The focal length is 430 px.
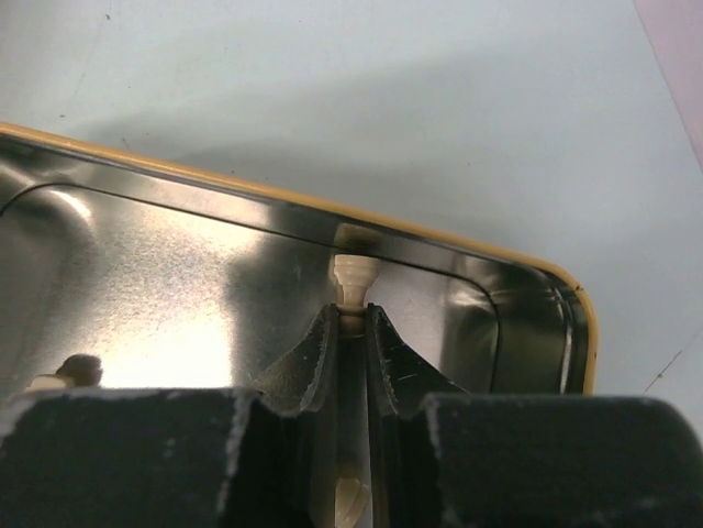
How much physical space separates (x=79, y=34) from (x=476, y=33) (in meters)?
0.155

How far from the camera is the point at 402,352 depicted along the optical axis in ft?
0.327

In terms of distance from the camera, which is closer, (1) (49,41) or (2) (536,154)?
(1) (49,41)

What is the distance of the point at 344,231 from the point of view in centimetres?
12.2

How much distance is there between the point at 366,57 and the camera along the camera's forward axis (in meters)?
0.173

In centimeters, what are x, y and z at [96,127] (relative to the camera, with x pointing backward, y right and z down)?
(-15.1, -9.2, -4.9)

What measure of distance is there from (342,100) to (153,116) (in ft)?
0.231

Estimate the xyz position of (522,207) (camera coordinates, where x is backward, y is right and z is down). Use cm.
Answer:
(-17.8, 6.9, -2.5)

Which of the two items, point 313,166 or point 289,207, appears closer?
point 289,207

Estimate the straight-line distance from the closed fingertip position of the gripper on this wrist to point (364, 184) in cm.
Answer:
5.2

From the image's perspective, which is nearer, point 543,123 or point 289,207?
point 289,207

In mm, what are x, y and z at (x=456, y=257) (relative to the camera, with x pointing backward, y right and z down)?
(-125, 29, -2)

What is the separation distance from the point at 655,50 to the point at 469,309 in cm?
15.7

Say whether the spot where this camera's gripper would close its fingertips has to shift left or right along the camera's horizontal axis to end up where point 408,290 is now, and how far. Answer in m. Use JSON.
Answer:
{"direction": "right", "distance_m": 0.020}

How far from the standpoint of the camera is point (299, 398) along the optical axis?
7.3 centimetres

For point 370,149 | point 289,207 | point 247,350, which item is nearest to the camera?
point 289,207

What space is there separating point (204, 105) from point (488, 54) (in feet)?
0.393

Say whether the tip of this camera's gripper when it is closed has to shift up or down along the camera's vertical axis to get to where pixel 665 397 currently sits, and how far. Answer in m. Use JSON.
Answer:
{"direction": "down", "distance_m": 0.039}

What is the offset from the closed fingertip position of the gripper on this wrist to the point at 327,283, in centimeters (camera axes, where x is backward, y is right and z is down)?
(-0.5, -0.9, -1.1)

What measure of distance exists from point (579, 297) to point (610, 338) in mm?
84

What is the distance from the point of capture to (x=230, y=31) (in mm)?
164

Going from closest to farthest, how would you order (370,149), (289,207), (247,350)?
(289,207), (247,350), (370,149)

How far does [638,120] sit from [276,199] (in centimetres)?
18.1

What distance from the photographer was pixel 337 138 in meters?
0.167

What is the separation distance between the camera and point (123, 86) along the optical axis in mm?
154

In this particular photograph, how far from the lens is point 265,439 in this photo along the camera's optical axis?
3.7 cm

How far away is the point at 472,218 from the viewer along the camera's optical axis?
0.569 feet
